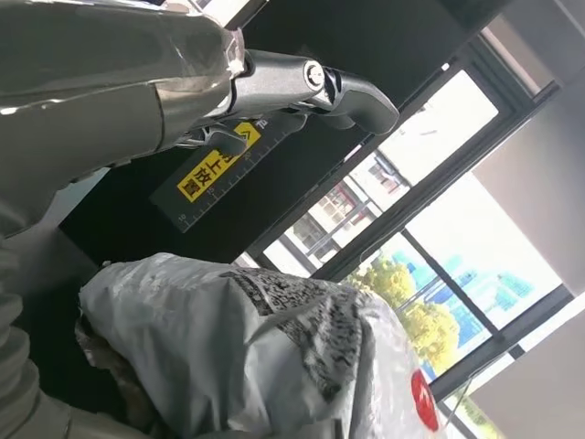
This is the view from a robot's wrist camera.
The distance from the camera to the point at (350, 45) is 35 cm.
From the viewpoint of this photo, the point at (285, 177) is 37 cm away.
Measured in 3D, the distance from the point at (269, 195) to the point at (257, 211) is 2 cm.
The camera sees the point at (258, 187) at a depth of 37 cm.
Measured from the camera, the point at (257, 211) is 37 cm away.
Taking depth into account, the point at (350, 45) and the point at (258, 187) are 15 cm apart.
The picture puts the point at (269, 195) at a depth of 37 cm.
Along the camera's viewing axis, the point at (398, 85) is 35 cm out.
